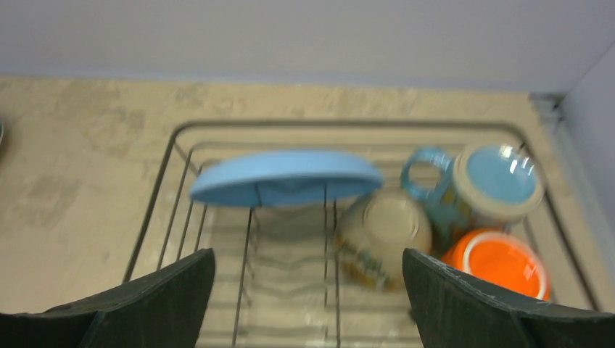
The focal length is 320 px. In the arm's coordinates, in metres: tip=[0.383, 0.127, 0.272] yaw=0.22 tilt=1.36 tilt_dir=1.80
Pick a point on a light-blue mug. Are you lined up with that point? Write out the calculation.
Light-blue mug: pixel (487, 191)
Going straight down, the gripper lands at: (315, 340)
Gap right in the picture ≈ 0.162 m
Gap up in the picture ≈ 0.100 m
Picture right, in the arm's axes = (cos(yaw), sin(yaw)) = (cos(0.22), sin(0.22)) = (0.976, 0.218)
Picture up, in the arm's axes = (-sin(yaw), cos(yaw)) = (-0.218, 0.976)
Move = gap right · picture right + gap up · picture up = 0.162 · (0.976, 0.218) + 0.100 · (-0.218, 0.976) = (0.136, 0.133) m
Target = tip + move = (0.383, 0.127) + (0.136, 0.133) = (0.519, 0.260) m
Distance to move = √(0.136² + 0.133²) = 0.190 m
Lined up (within 0.02 m)? 0.190 ≥ 0.02, so no
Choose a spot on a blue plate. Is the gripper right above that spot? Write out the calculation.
Blue plate: pixel (272, 177)
Going straight down, the gripper lands at: (315, 340)
Gap right in the picture ≈ -0.034 m
Gap up in the picture ≈ 0.102 m
Picture right, in the arm's axes = (cos(yaw), sin(yaw)) = (cos(0.22), sin(0.22)) = (0.976, 0.218)
Picture up, in the arm's axes = (-sin(yaw), cos(yaw)) = (-0.218, 0.976)
Move = gap right · picture right + gap up · picture up = -0.034 · (0.976, 0.218) + 0.102 · (-0.218, 0.976) = (-0.055, 0.092) m
Target = tip + move = (0.383, 0.127) + (-0.055, 0.092) = (0.328, 0.219) m
Distance to move = √((-0.055)² + 0.092²) = 0.107 m
Lined up (within 0.02 m)? 0.107 ≥ 0.02, so no
